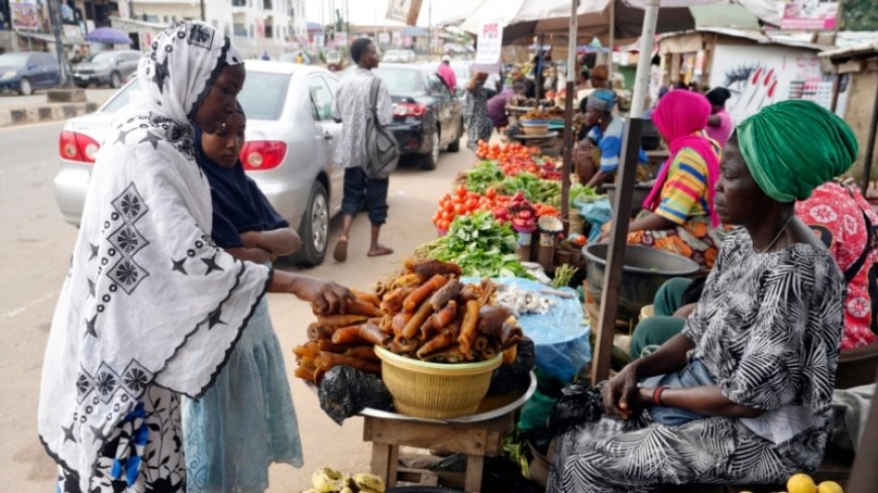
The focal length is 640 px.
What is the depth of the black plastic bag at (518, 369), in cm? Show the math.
Edges: (533, 342), (488, 396)
True size ≈ 27.3 cm
Size in the image = √((533 − 488)² + (396 − 342)²) = 70 px
Distance from the camera = focal length × true size / size in the image = 640 × 27.3 / 70 = 249.6 cm
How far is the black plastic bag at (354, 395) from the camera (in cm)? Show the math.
Edges: (317, 397), (391, 397)
True size ≈ 26.8 cm
Size in the image = 391 − 317 = 74 px
Distance from the camera = focal length × true size / size in the image = 640 × 26.8 / 74 = 231.8 cm
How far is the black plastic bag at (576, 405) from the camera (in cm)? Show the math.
Edges: (548, 419), (602, 398)
True size ≈ 22.3 cm
Size in the image = √((602 − 548)² + (419 − 398)²) = 58 px
Distance from the camera = focal length × true size / size in the image = 640 × 22.3 / 58 = 246.1 cm
